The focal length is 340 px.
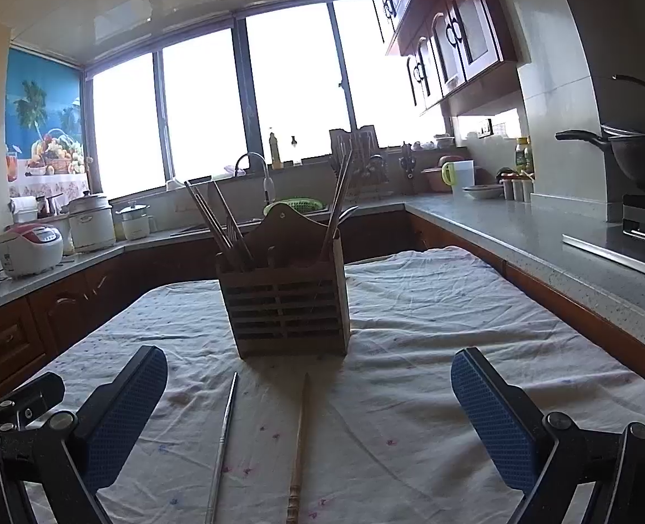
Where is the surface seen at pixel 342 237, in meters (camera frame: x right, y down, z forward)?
(0.090, -0.109, 1.513)

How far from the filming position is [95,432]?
0.06 meters

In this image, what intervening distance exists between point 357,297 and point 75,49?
2687mm

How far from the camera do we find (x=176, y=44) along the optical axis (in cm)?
195.8

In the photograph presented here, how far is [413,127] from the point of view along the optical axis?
207.0cm

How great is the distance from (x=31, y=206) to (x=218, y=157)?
128.4 centimetres

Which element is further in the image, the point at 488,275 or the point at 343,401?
the point at 488,275

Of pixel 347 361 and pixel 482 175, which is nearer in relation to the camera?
pixel 347 361

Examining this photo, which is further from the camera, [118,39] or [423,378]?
[118,39]

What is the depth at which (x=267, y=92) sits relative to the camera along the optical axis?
205.7 centimetres

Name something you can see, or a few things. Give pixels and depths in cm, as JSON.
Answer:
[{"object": "turned wooden chopstick", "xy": [296, 467], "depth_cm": 22.8}, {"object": "rumpled white cloth", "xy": [439, 312], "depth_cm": 46.4}, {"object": "slim metal chopstick", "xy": [222, 446], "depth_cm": 25.7}, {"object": "slatted wooden utensil holder", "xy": [286, 306], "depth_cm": 39.7}]

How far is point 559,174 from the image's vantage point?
74.7 cm

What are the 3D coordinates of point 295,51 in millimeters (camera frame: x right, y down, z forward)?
(-172, -1417, 1985)

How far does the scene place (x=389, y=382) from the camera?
12.95 inches

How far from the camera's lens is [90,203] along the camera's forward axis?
58.13 inches

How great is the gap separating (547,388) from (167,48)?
2.76 meters

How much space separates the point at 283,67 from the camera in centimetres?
201.6

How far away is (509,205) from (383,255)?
0.66 m
